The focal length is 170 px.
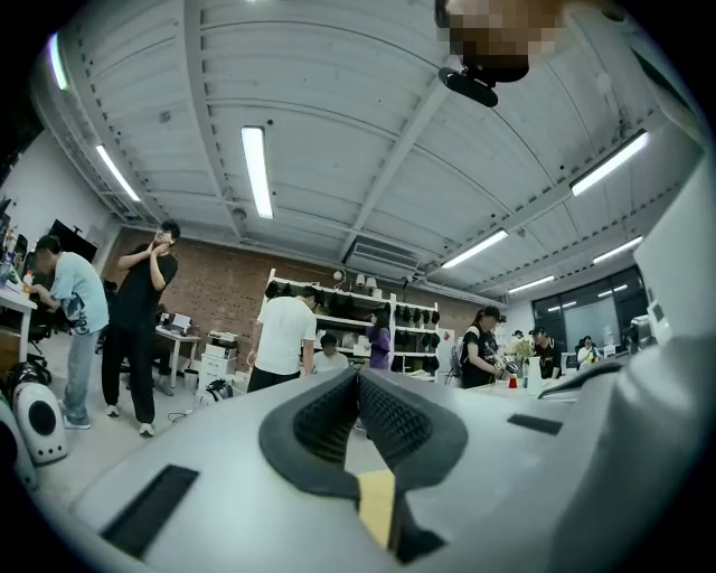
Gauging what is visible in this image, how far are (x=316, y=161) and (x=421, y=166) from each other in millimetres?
1199

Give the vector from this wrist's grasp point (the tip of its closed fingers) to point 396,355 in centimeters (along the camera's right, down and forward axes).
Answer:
(66.1, 110.1, 257.3)

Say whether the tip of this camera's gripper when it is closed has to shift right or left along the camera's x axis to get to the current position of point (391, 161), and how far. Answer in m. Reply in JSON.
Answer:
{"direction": "right", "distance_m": 0.329}

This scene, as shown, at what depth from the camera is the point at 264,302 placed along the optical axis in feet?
7.213

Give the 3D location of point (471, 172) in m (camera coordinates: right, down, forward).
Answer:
(1.335, -1.327, 1.521)

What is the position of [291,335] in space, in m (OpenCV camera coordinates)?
(-0.557, 0.415, 1.362)

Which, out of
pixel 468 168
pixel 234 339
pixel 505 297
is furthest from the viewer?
pixel 505 297

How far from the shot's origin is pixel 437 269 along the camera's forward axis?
3.267 meters

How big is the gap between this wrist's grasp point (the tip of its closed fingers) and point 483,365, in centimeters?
181.3

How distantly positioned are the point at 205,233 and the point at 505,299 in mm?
8171

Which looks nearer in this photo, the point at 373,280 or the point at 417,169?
the point at 417,169

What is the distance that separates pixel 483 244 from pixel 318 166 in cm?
248.0

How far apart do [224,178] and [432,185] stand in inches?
109.15

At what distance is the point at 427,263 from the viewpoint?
347.2 cm

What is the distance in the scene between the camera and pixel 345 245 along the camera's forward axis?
2971 mm

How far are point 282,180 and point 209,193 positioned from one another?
1.395 metres

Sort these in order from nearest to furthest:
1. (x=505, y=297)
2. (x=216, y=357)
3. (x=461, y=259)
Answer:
(x=216, y=357)
(x=461, y=259)
(x=505, y=297)

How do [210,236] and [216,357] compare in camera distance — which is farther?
[210,236]

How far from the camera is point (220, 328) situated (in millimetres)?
2442

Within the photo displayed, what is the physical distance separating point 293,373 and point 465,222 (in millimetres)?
3010

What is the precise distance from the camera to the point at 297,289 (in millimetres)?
2501

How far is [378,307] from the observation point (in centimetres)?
305.5

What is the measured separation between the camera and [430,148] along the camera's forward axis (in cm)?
138.3

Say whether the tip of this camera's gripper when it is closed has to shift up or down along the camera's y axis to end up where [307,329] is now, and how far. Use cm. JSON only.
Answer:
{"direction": "down", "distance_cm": 33.1}

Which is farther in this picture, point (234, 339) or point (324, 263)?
point (324, 263)

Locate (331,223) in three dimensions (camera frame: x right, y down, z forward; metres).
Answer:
(-0.384, -0.976, 2.484)

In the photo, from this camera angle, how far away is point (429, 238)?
2793 mm
